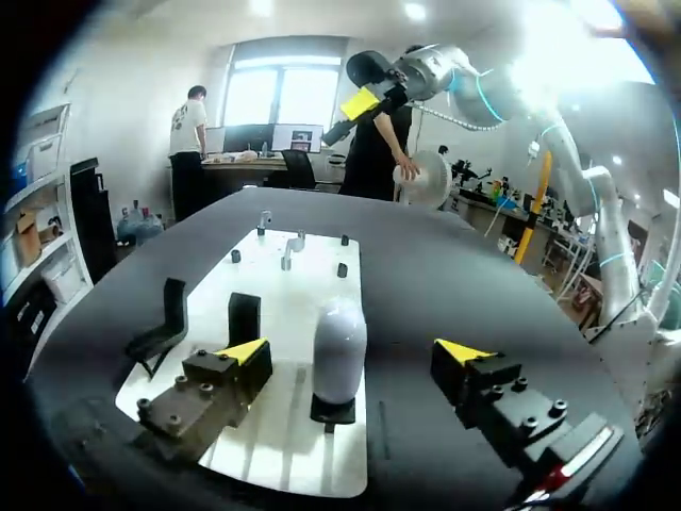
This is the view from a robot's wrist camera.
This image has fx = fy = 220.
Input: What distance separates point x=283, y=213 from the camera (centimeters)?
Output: approx. 42.0 cm
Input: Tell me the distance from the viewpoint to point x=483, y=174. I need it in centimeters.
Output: approx. 236.7 cm
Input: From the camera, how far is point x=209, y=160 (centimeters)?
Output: approx. 194.7 cm
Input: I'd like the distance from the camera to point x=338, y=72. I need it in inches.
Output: approx. 80.1 in
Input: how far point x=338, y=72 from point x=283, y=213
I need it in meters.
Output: approx. 2.737 m
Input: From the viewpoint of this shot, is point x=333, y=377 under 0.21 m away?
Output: yes
